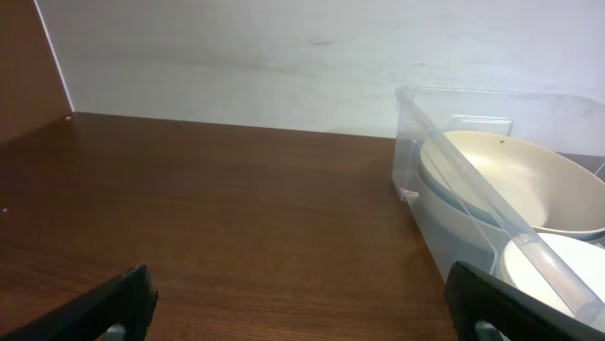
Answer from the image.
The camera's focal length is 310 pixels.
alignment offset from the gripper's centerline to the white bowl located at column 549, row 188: right 0.320 m / down 0.122 m
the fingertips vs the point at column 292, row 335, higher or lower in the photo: higher
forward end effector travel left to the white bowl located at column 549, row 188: 0.274 m
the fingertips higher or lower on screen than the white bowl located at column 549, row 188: lower
